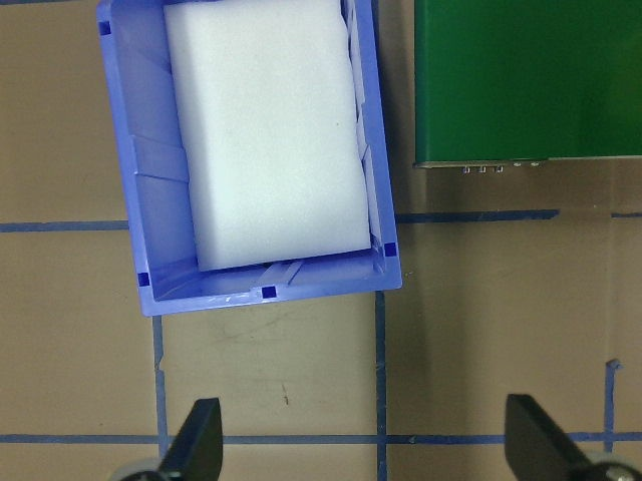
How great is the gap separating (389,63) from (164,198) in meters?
0.256

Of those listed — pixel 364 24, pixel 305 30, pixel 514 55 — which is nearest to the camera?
pixel 364 24

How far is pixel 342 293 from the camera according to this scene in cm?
34.4

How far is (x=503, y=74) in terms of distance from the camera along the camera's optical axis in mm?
393

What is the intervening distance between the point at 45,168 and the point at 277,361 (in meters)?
0.323

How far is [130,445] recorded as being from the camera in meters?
0.519

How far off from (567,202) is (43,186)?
1.795ft

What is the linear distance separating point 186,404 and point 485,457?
0.329 metres

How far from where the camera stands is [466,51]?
1.291 feet

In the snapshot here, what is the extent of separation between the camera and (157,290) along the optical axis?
1.181ft

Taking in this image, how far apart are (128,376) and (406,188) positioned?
14.33 inches

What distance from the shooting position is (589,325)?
47.7 cm

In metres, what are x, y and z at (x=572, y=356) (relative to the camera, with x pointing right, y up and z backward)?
(0.256, -0.120, -0.481)

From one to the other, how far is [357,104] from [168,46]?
0.619 ft

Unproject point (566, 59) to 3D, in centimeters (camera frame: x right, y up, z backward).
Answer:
(20.3, 15.3, -39.0)

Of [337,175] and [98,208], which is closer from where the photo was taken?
[337,175]

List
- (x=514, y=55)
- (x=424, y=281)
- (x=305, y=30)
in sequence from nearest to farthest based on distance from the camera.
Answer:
1. (x=514, y=55)
2. (x=305, y=30)
3. (x=424, y=281)

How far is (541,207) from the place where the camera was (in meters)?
0.469

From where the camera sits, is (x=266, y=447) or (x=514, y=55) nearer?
(x=514, y=55)

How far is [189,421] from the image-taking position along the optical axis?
125mm

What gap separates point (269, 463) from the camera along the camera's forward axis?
0.511 m

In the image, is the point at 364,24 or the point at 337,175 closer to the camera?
the point at 364,24

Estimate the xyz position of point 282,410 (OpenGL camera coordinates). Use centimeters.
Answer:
(-4.6, -18.4, -50.5)
